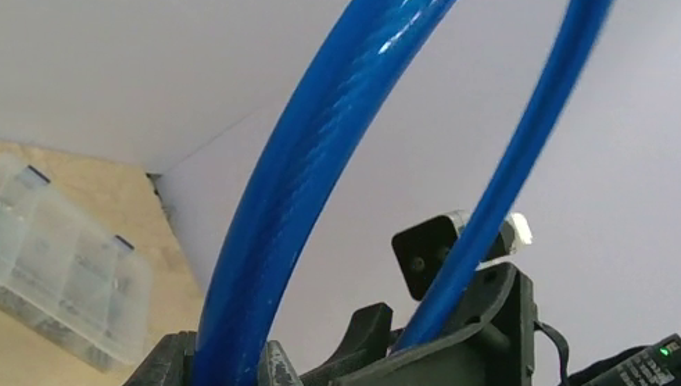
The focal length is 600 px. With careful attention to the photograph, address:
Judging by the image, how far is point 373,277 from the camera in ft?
2.564

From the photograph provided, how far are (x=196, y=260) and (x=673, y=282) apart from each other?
596mm

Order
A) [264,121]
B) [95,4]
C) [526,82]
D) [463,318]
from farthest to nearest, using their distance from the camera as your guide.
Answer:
1. [264,121]
2. [526,82]
3. [95,4]
4. [463,318]

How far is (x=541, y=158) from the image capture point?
735mm

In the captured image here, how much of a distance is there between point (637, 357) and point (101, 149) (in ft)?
2.093

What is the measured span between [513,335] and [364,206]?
545 mm

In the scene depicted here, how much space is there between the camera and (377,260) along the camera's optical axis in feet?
2.566

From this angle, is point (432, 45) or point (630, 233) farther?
point (432, 45)

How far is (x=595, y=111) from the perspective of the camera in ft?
2.370

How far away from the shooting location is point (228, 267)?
3.89 inches

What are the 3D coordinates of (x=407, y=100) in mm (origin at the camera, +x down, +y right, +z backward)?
(-115, 81, -793)

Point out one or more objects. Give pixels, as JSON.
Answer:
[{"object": "clear plastic compartment box", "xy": [49, 267]}]

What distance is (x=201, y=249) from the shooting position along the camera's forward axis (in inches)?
34.01

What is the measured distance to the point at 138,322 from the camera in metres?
0.580

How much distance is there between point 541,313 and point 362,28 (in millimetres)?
683

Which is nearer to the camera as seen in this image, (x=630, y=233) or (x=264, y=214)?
(x=264, y=214)

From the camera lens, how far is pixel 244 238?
0.097 meters

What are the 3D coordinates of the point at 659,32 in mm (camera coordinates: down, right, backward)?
(-170, 339, -712)
